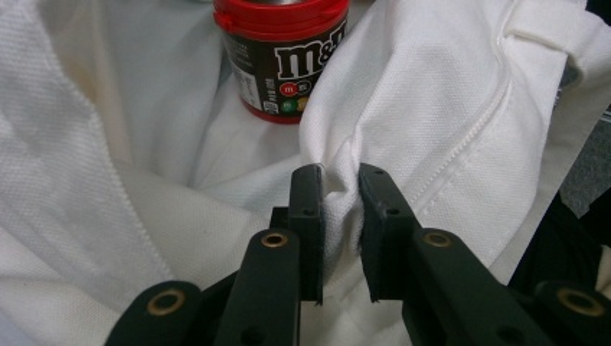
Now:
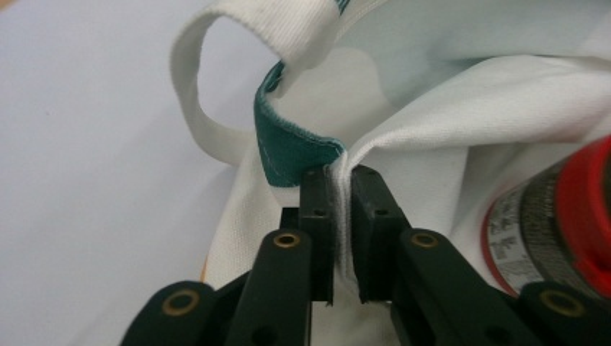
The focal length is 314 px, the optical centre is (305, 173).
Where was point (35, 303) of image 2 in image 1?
out of view
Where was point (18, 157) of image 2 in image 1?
out of view
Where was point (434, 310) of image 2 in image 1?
on the gripper
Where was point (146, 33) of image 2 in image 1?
out of view
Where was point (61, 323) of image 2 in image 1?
out of view
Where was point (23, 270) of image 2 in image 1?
out of view
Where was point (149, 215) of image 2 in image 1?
out of view
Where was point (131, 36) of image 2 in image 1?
out of view
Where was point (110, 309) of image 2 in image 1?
out of view
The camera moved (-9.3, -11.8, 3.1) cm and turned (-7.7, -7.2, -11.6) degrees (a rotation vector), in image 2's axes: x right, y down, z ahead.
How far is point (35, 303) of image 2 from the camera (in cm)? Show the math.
Match in image 1: out of view, so can't triangulate
Estimated depth ~ 16.0 cm
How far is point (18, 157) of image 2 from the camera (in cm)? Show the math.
Match in image 1: out of view, so can't triangulate
Estimated depth ~ 19.4 cm
